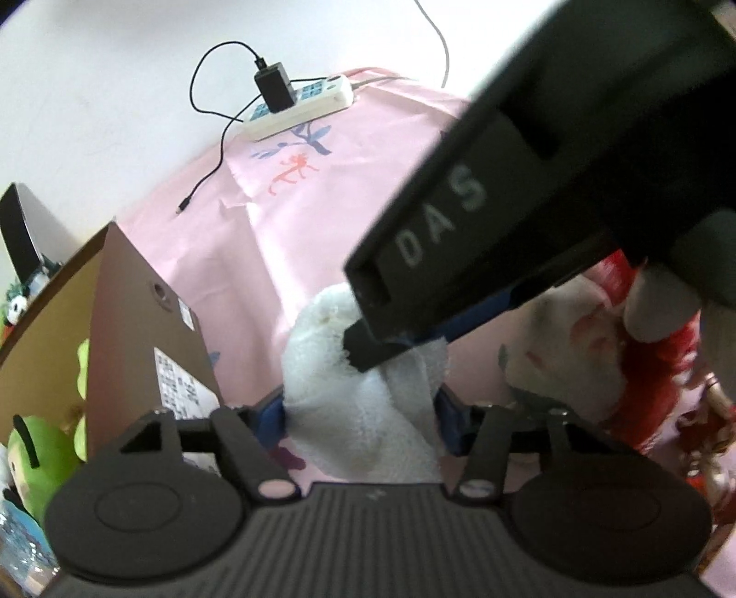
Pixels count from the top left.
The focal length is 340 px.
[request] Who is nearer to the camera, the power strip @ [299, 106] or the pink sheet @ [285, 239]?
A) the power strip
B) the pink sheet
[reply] B
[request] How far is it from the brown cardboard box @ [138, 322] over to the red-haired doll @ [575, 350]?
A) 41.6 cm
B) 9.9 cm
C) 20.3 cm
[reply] C
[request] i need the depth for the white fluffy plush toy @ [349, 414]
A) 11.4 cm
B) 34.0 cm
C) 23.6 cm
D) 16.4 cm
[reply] A
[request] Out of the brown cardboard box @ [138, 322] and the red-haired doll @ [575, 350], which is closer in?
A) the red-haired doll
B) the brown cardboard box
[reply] A
